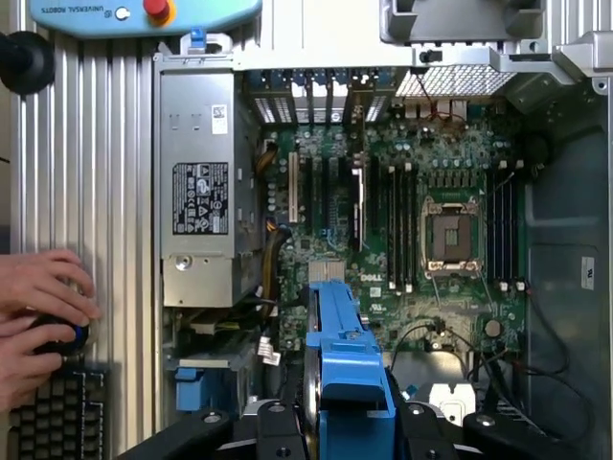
Comparing the keyboard at pixel (x=47, y=412) and the spot at (x=173, y=106), the more distant object is the keyboard at pixel (x=47, y=412).
The depth of the spot at (x=283, y=245) is 0.48m.
The range from the camera to the spot at (x=416, y=286) is 0.47m.
The straight-line distance between the keyboard at pixel (x=47, y=412) and the spot at (x=491, y=389) is 0.56m.
The spot at (x=491, y=389) has a depth from the camera of 0.46m.
